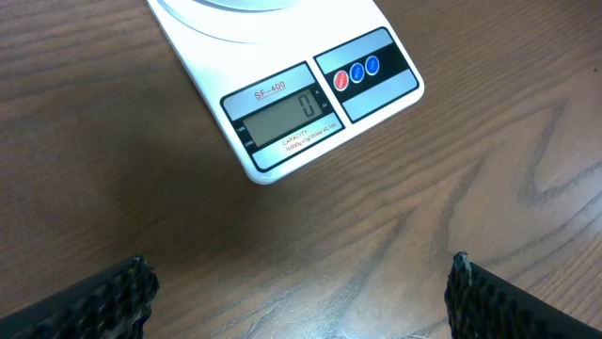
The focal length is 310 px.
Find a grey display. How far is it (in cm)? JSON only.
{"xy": [297, 109], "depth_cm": 20.5}
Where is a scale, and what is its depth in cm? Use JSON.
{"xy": [299, 66], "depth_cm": 21.1}
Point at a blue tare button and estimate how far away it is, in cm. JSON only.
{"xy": [372, 64], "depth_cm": 22.5}
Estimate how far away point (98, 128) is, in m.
0.198
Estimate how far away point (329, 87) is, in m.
0.214
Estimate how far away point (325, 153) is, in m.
0.219
